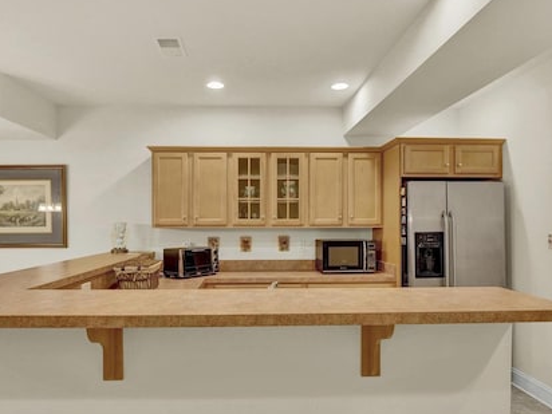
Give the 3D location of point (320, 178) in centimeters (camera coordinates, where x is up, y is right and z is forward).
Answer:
(28, 46, 422)

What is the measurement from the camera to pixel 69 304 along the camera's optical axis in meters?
1.43

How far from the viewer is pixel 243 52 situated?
122 inches

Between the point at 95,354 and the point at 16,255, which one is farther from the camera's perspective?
the point at 16,255

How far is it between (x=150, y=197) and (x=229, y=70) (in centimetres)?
174

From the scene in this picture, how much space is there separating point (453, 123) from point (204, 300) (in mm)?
4047

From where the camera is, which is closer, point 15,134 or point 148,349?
point 148,349

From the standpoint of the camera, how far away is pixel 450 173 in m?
3.71

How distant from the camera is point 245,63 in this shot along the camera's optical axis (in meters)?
3.30

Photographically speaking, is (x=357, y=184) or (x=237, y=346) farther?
(x=357, y=184)

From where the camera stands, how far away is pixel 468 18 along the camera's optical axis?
77.8 inches

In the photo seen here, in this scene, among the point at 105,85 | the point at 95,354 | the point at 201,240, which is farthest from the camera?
the point at 201,240

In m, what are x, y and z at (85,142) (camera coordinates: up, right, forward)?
(0.69, -2.07, 4.40)

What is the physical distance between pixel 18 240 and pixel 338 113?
3710mm

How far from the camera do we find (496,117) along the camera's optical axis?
13.1ft

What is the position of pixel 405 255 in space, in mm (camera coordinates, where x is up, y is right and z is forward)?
(-437, 1154, 3673)

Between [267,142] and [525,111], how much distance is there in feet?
7.90

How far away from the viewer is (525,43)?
86.9 inches

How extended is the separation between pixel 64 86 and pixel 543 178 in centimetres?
419

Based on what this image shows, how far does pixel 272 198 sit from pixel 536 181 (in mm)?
2307

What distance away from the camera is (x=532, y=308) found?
4.64 ft

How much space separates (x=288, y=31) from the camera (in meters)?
2.74

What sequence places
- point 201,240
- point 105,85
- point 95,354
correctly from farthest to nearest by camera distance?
point 201,240, point 105,85, point 95,354
